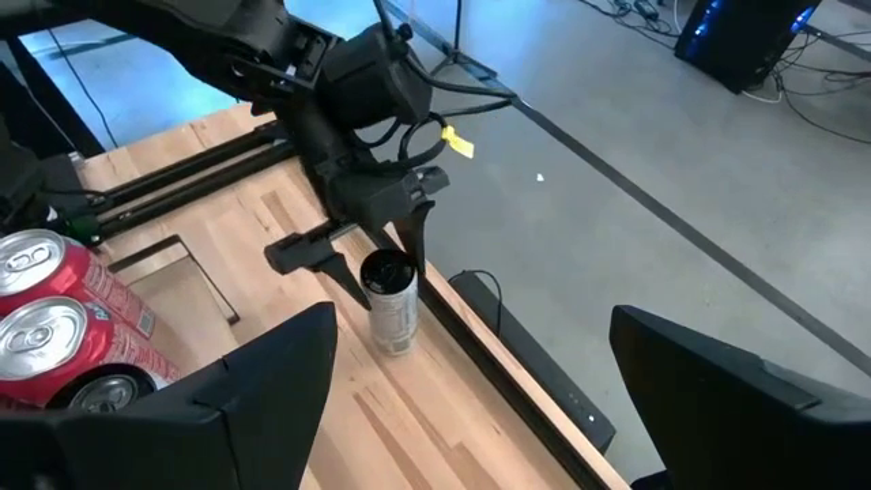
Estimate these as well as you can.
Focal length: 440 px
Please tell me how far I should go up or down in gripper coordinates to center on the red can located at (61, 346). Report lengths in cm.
9.4 centimeters down.
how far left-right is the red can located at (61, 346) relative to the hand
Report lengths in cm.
24.1 centimeters to the left.
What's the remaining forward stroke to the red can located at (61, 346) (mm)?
128 millimeters.
